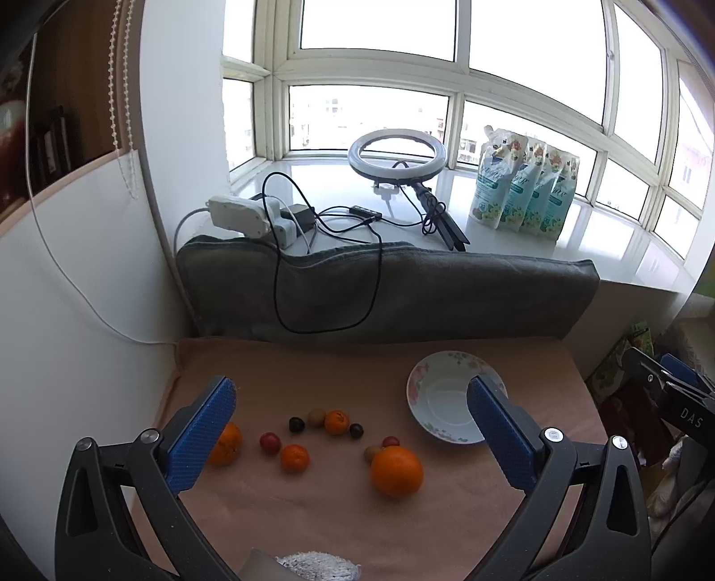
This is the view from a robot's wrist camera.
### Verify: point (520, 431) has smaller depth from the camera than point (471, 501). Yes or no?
yes

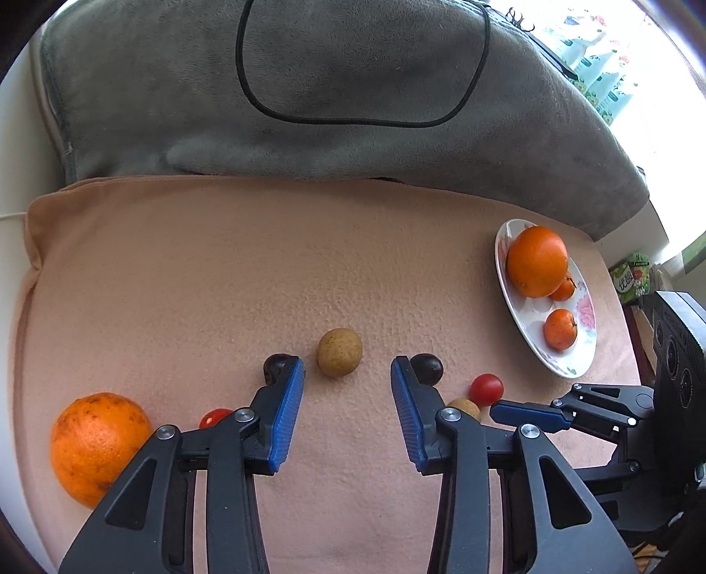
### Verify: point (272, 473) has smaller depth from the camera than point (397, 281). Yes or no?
yes

